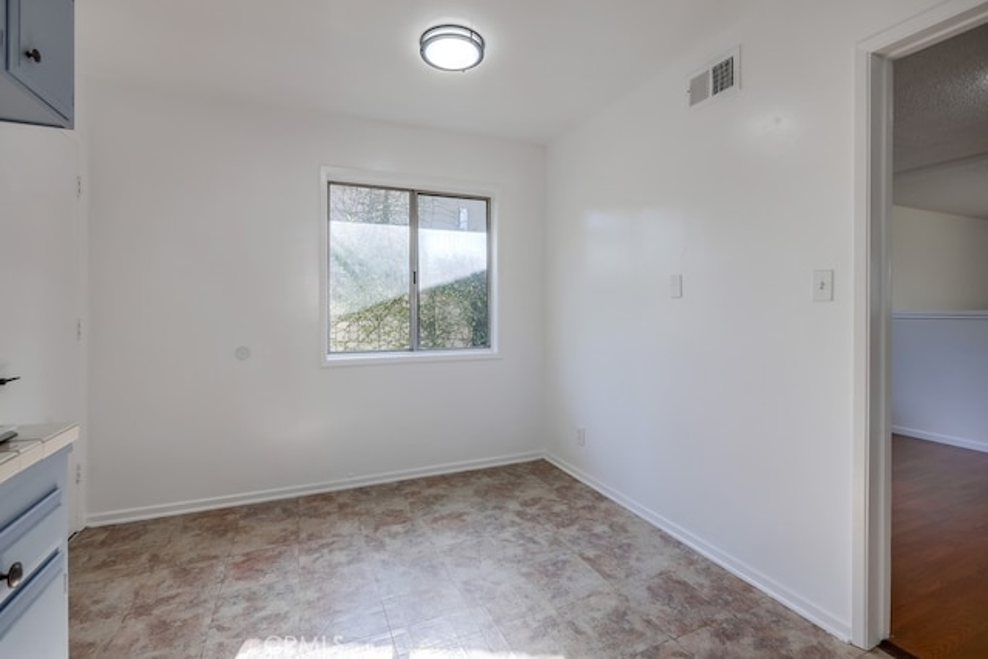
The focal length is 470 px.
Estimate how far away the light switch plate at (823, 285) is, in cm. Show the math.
Opposite edges: (823, 269), (823, 302)
True size ≈ 12.9 cm
Size in the image = 302 − 269 = 33 px
Depth = focal length × true size / size in the image = 470 × 12.9 / 33 = 183.7 cm
